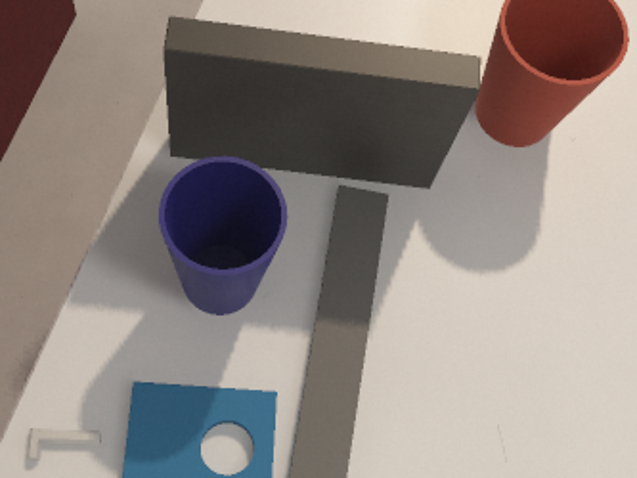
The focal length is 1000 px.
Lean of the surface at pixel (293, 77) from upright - 0°
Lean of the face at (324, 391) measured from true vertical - 90°
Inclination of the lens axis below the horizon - 68°
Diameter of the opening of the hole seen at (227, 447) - 30 mm
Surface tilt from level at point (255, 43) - 0°
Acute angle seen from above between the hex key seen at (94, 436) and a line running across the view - 0°
